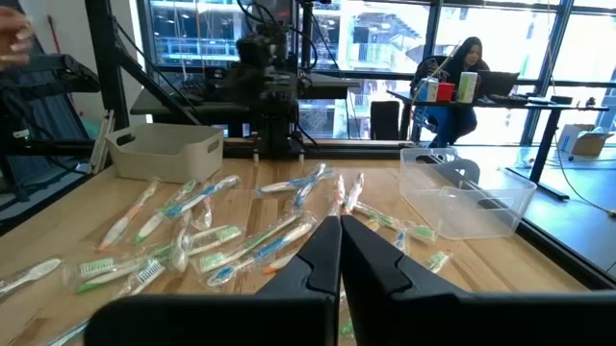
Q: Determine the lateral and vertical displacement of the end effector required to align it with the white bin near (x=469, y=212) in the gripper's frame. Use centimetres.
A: 20.3 cm right; 14.7 cm down
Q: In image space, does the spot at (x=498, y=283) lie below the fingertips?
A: Yes
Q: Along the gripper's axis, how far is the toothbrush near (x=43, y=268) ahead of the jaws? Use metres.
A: ~0.187 m
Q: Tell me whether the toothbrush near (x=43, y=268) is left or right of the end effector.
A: Left
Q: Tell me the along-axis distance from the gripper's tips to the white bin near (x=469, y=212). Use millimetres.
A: ~286 mm
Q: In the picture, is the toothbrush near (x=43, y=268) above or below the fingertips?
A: Below
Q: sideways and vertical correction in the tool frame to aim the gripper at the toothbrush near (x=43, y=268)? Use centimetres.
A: 31.2 cm left; 16.5 cm down
